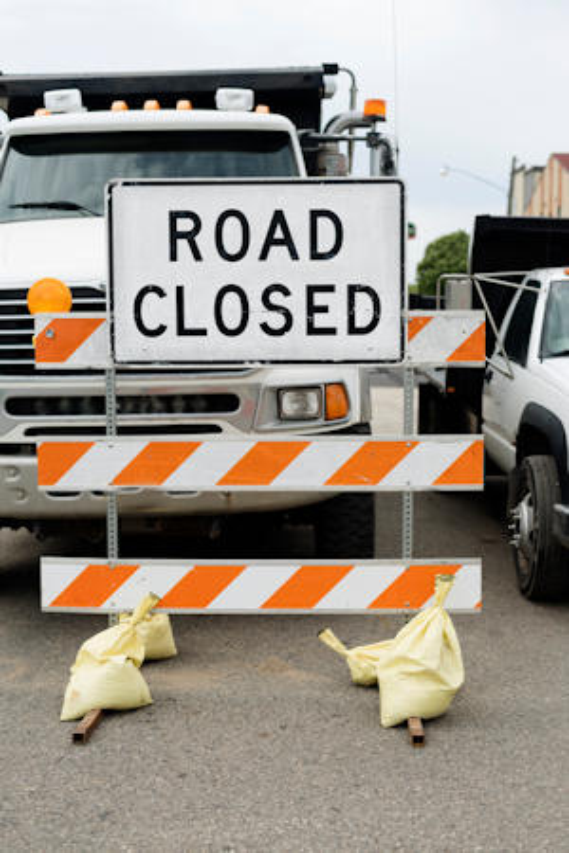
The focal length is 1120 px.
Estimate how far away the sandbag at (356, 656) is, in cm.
475.0
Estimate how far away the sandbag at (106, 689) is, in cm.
446.5
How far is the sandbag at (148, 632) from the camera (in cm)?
507.8
